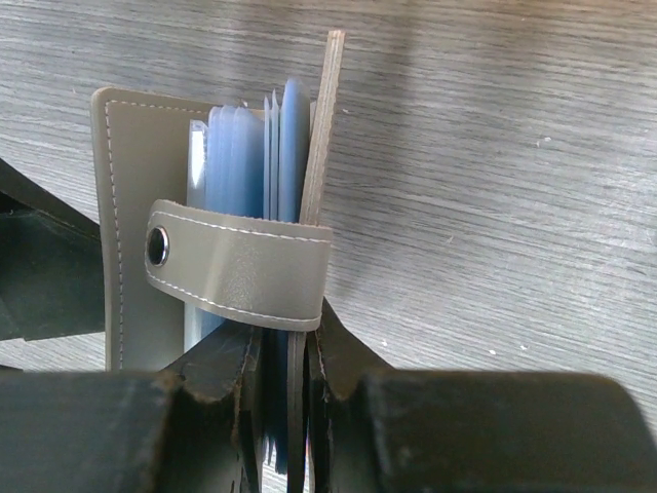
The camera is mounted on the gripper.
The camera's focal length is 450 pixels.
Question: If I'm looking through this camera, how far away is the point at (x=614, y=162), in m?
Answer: About 0.158 m from the camera.

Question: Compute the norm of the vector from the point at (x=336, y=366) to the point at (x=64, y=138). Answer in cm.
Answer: My estimate is 21.5 cm.

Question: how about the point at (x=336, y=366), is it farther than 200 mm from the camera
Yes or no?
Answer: No

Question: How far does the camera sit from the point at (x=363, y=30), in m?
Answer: Close to 0.168 m.

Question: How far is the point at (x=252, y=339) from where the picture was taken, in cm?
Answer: Looks like 9.5 cm.

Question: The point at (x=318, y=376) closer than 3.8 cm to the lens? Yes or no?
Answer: No

